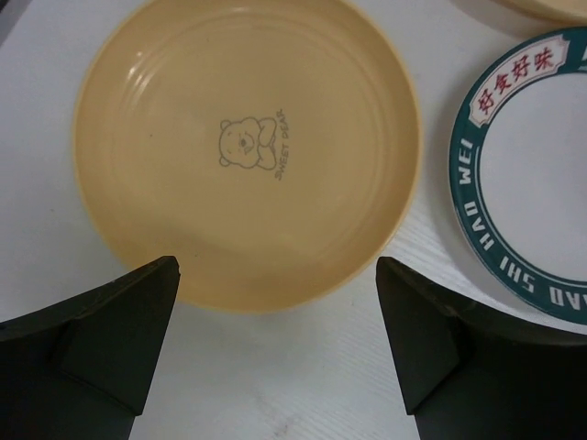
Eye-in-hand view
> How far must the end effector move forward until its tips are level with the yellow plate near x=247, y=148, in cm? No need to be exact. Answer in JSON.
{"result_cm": 10}
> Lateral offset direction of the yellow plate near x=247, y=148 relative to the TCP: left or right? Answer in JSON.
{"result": "left"}
